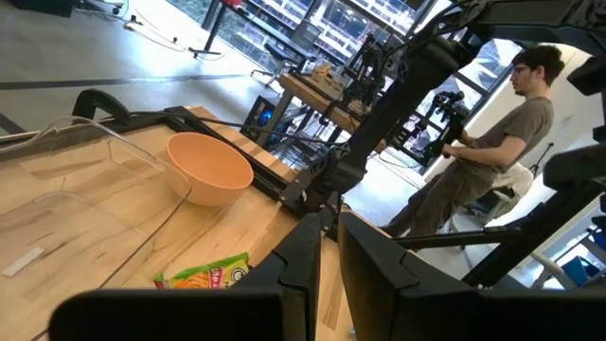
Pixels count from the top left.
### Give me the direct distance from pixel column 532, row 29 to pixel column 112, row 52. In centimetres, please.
342.5 cm

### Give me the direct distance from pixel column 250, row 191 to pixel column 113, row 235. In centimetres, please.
28.7 cm

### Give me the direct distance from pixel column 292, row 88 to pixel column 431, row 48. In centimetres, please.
145.8 cm

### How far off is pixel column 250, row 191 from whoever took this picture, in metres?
0.639 m

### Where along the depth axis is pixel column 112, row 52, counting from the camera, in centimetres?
287.5 cm

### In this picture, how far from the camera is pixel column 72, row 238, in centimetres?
35.3 cm

